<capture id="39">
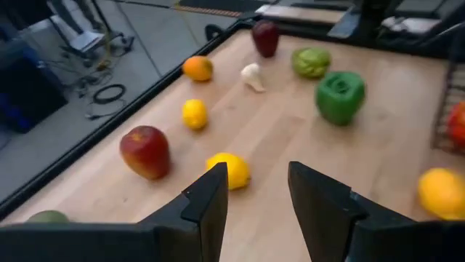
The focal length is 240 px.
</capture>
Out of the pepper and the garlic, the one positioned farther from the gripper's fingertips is the garlic.
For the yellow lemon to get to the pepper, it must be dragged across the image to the right.
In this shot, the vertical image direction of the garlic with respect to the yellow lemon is up.
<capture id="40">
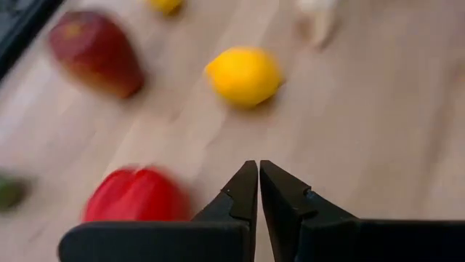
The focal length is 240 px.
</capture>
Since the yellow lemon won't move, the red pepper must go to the right in the image to meet it.
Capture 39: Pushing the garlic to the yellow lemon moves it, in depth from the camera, closer
